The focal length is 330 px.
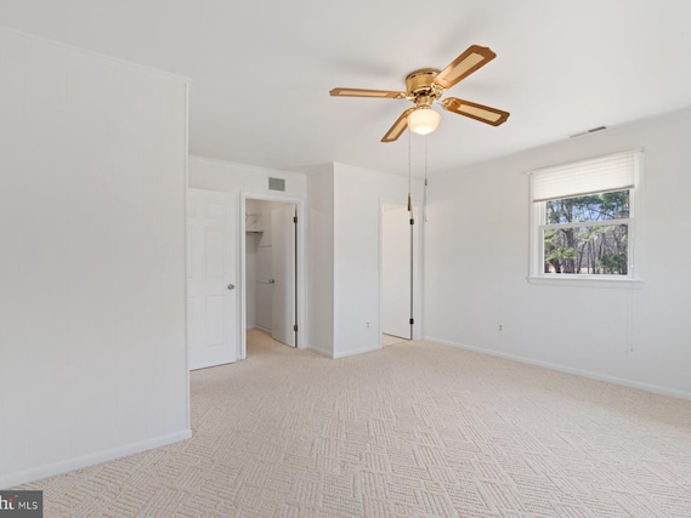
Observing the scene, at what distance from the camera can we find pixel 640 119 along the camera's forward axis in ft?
9.79

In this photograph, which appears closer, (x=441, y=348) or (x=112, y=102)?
(x=112, y=102)

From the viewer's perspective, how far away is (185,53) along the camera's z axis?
2.02 meters

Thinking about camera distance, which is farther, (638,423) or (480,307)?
(480,307)

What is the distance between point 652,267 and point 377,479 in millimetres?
3095

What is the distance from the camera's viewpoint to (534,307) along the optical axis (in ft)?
12.7

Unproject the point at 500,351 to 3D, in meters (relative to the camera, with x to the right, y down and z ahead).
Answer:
(1.95, 1.16, 4.17)

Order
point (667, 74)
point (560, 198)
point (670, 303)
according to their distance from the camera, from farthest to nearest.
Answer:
point (560, 198) > point (670, 303) > point (667, 74)

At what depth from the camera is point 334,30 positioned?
1.81 metres

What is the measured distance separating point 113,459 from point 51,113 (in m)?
2.07

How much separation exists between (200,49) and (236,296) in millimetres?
2841

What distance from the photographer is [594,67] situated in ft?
7.07

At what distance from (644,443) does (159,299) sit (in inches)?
132

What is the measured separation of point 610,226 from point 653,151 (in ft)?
2.44

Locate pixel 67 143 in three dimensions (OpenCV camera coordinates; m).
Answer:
(-1.61, -0.67, 1.94)

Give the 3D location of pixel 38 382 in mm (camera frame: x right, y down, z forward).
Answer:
(-1692, 682, 1842)

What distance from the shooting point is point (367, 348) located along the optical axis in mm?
4518

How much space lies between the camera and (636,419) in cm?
252

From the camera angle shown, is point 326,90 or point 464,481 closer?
point 464,481

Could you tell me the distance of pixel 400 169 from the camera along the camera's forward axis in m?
4.57

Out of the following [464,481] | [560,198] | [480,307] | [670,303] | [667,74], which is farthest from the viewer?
[480,307]

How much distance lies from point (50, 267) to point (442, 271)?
4308 millimetres

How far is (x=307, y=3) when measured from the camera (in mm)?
1616
